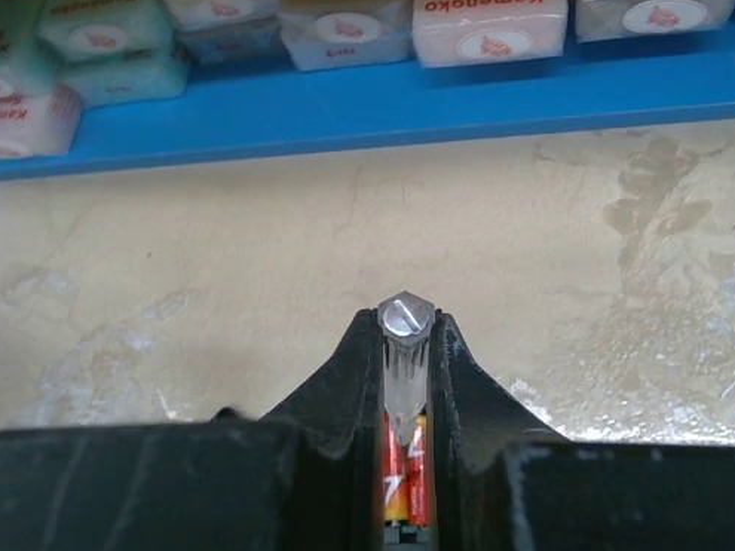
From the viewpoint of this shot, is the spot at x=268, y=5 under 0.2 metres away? no
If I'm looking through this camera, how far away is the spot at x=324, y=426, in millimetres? ~82 millimetres
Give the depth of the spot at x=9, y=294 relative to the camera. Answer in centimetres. ~35.3 centimetres
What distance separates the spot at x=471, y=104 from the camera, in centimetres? ~30.4 centimetres
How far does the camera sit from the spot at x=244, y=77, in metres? ~0.354 metres
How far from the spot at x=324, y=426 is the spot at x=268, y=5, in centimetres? ~28.9 centimetres
